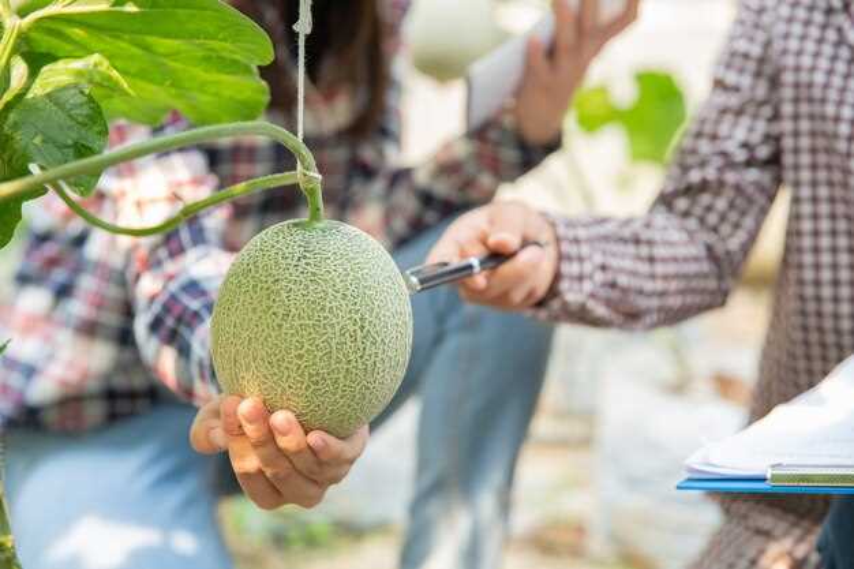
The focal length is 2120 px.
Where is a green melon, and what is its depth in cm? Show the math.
Position in the image: (313, 325)
Edges: (266, 229), (362, 423)
Apparent size = √((362 - 266)² + (423 - 229)²) = 216 px
Physical size ≈ 14.6 cm
Distance = focal length × physical size / apparent size = 2120 × 14.6 / 216 = 143.3 cm
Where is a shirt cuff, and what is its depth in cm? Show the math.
Position in the image: (568, 272)
Edges: (558, 321), (576, 220)
Apparent size = √((576 - 558)² + (321 - 220)²) = 103 px
Physical size ≈ 9.2 cm
Distance = focal length × physical size / apparent size = 2120 × 9.2 / 103 = 189.4 cm
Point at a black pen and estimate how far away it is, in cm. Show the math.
Position in the image: (456, 270)
Edges: (407, 283), (543, 246)
Apparent size = √((543 - 407)² + (283 - 246)²) = 141 px
Physical size ≈ 11.7 cm
Distance = focal length × physical size / apparent size = 2120 × 11.7 / 141 = 175.9 cm
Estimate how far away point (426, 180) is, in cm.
239.2
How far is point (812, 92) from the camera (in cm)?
196.5
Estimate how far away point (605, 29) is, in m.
2.130
